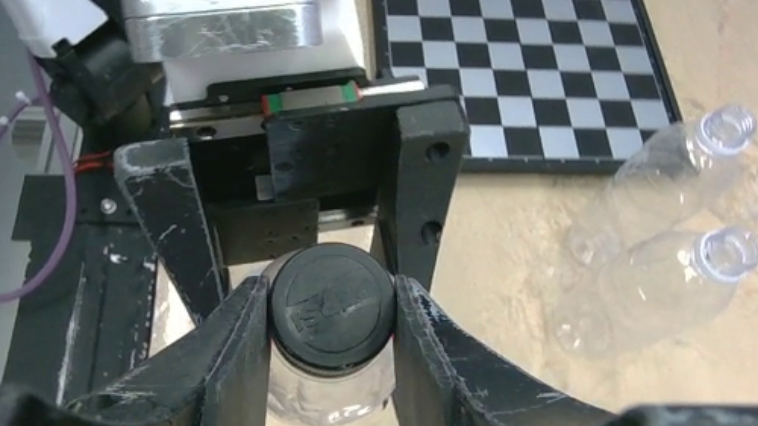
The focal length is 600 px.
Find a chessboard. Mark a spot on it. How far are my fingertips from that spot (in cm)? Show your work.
Where the fingertips would meet: pixel (333, 290), depth ≈ 14.9 cm
Chessboard: pixel (537, 31), depth ≈ 64.8 cm
Ahead = object depth - fingertip depth = 64.8 - 14.9 = 49.9 cm
Right of the fingertips ≈ 21.7 cm
Down from the fingertips ≈ -22.2 cm
Distance = √(ahead² + right² + down²) = √(49.9² + 21.7² + (-22.2)²) = 58.8 cm
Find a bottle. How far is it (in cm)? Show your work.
Pixel: (676, 278)
Edges: (638, 244), (679, 332)
Size in pixels = √((679 - 638)² + (332 - 244)²) = 97 px
Physical size ≈ 6.4 cm
Distance from the camera = focal length · physical size / size in pixels = 600 · 6.4 / 97 = 39.6 cm
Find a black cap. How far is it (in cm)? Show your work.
Pixel: (332, 293)
Edges: (332, 244), (332, 373)
Size in pixels = 373 - 244 = 129 px
Physical size ≈ 2.9 cm
Distance from the camera = focal length · physical size / size in pixels = 600 · 2.9 / 129 = 13.5 cm
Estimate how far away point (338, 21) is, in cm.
16.9
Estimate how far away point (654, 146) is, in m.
0.428
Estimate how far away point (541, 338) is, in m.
0.523
